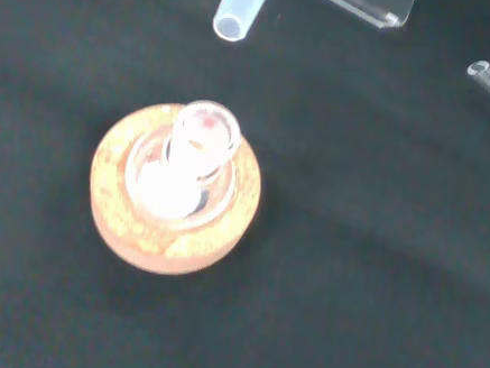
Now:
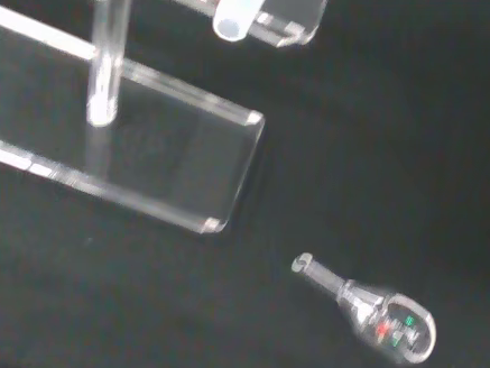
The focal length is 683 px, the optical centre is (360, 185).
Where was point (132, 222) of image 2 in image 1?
[319, 2]
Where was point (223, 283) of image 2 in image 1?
[402, 74]
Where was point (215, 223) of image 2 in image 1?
[395, 19]
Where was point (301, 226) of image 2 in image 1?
[476, 33]
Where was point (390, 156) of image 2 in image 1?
out of view
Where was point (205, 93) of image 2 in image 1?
out of view
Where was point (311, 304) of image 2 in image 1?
[483, 108]
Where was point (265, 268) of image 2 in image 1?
[441, 67]
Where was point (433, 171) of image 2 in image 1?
out of view
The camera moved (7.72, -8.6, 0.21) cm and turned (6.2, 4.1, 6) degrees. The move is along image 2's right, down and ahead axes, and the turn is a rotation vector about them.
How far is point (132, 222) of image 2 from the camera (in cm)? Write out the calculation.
Match in image 1: (319, 2)
Lens distortion: small
Without the rotation = (319, 2) rotated by (-6.2, -4.1, -6) degrees = (256, 86)
Disparity in y = 86 − 222 = -136 px
Pixels from centre = 86 − 185 = -99 px
Depth = (focal length × move down − pixels from centre × move ahead) / disparity = (683 × (-8.6) − (-99) × 0.21) / (-136) = (-5873.8 − (-20.79)) / (-136) = -5853.01 / (-136) = 43.0 cm
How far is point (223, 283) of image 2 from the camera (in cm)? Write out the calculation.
Match in image 1: (402, 74)
Lens distortion: small
Without the rotation = (402, 74) rotated by (-6.2, -4.1, -6) degrees = (345, 148)
Disparity in y = 148 − 283 = -135 px
Pixels from centre = 148 − 185 = -37 px
Depth = (focal length × move down − pixels from centre × move ahead) / disparity = (683 × (-8.6) − (-37) × 0.21) / (-135) = (-5873.8 − (-7.77)) / (-135) = -5866.03 / (-135) = 43.5 cm
